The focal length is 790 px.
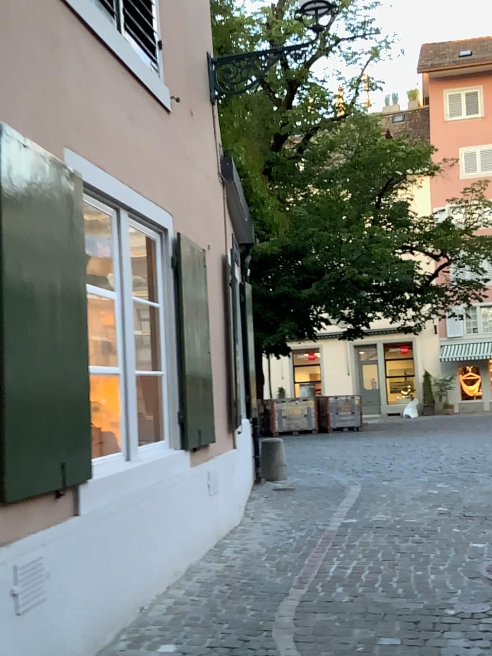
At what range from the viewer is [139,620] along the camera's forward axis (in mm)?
4162

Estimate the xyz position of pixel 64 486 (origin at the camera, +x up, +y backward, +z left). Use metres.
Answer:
(-0.70, -3.52, 0.80)

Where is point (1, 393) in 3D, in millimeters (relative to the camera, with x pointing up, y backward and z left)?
(-242, -2985, 907)

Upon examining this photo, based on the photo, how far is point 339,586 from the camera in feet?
15.3

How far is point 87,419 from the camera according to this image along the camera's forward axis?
3.92 meters

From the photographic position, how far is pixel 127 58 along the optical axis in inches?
191

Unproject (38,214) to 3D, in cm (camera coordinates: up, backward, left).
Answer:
(48, -340, 87)

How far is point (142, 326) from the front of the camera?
4.90 meters

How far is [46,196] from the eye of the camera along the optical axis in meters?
3.49

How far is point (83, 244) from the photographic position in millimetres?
3940

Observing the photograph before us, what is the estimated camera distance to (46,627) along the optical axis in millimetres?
3252

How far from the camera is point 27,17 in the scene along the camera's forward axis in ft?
11.6
